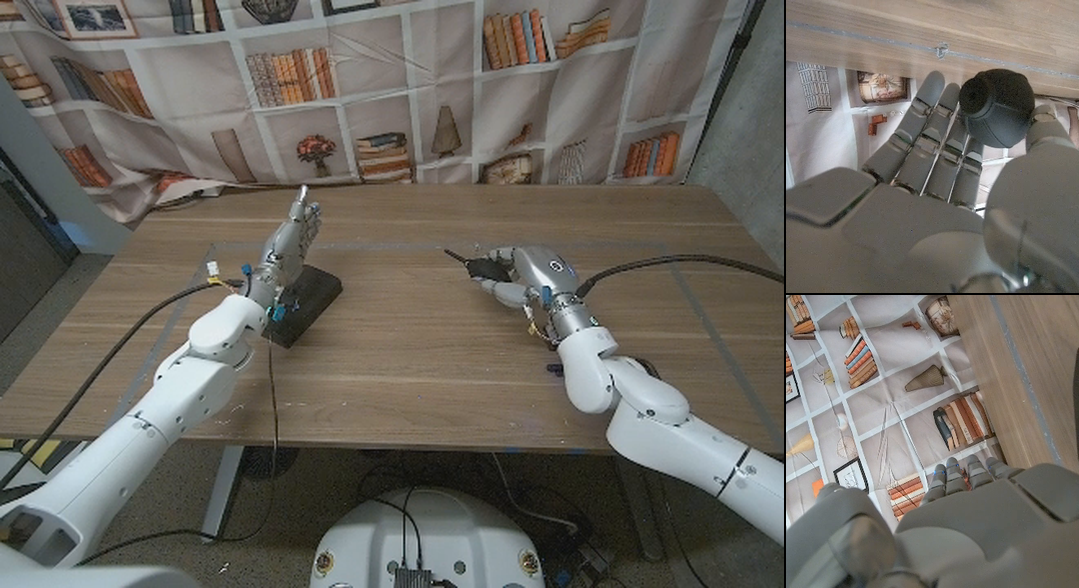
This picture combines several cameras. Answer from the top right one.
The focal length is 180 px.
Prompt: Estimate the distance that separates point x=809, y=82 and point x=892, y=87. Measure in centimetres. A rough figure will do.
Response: ~21 centimetres.

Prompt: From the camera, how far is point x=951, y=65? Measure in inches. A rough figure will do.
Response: ~16 inches.

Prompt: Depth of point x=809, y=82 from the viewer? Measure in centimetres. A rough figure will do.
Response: ~54 centimetres.

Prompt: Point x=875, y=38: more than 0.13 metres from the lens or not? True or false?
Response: True.

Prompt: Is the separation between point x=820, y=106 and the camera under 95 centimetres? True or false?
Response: True.

